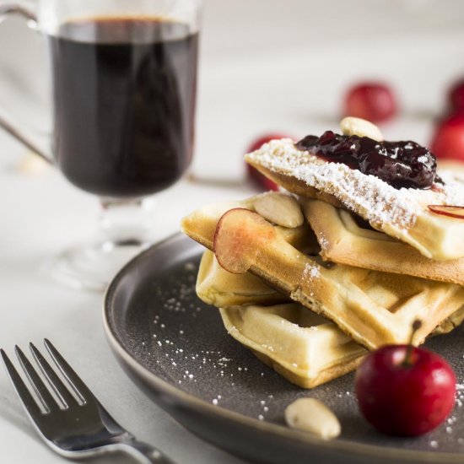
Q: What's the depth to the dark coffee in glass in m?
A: 0.498
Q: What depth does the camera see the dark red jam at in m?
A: 0.406
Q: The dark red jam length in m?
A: 0.049
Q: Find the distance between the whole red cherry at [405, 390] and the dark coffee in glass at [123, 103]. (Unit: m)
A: 0.201
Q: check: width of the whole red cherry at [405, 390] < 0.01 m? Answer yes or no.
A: no
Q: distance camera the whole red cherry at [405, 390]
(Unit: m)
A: 0.351
